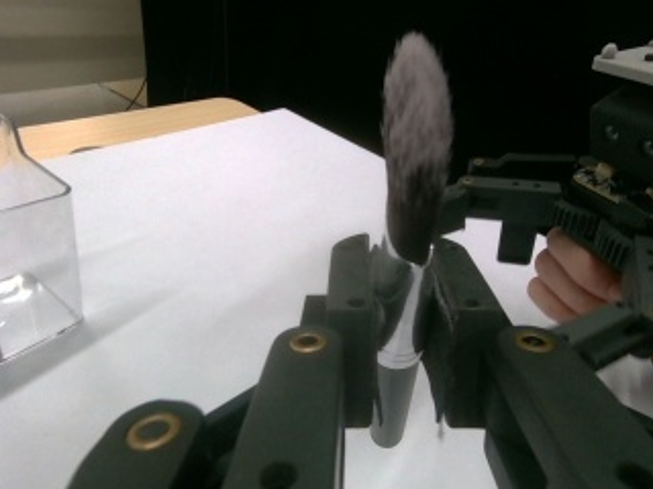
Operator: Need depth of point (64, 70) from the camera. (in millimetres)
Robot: I'd say 1465 millimetres.
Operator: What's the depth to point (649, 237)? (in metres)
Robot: It's about 0.170 metres away.
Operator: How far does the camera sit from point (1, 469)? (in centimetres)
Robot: About 18.8 centimetres.
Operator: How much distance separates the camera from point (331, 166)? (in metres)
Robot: 0.489 metres.
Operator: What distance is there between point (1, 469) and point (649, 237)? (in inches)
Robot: Approximately 11.0 inches.
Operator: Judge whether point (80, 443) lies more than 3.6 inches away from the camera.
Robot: Yes
